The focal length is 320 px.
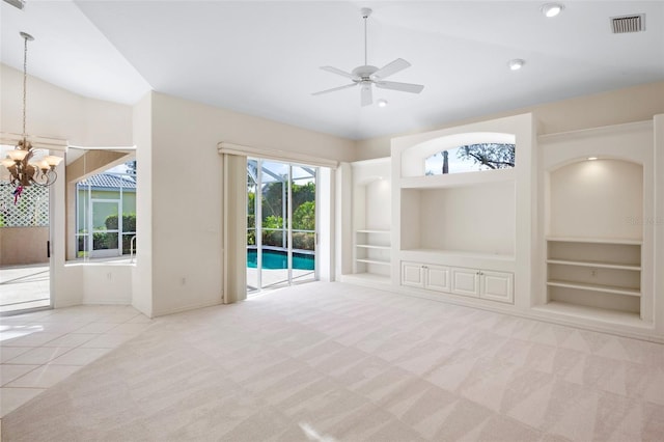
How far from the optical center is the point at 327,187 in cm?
691

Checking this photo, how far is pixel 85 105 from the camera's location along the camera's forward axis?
4.98 meters

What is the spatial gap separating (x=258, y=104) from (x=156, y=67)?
5.24 feet

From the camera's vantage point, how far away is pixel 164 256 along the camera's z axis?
14.9 feet

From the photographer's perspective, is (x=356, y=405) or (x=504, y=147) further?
(x=504, y=147)

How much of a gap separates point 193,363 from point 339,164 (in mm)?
4877

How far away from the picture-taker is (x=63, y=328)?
4.02m

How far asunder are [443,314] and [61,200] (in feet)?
19.7

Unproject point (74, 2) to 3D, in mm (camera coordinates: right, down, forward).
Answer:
(-2499, -2116, 3104)

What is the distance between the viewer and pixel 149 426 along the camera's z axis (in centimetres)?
215

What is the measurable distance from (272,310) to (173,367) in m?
1.88

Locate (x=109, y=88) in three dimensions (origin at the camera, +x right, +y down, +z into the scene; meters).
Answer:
(-3.21, -1.91, 4.62)

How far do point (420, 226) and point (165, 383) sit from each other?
499cm

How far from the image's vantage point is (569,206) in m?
4.64

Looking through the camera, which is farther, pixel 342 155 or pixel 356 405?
pixel 342 155

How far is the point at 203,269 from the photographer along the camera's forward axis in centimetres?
495

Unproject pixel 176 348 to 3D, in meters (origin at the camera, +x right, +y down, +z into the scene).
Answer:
(-1.65, 1.36, 3.42)

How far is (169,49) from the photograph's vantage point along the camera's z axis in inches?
149

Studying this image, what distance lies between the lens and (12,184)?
4.78 m

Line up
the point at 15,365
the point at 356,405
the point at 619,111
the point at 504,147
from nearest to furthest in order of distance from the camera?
the point at 356,405 < the point at 15,365 < the point at 619,111 < the point at 504,147

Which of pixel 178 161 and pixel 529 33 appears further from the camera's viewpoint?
pixel 178 161

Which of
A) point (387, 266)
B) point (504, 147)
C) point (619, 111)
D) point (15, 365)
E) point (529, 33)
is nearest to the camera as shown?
point (15, 365)

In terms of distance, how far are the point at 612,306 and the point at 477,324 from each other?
75.5 inches
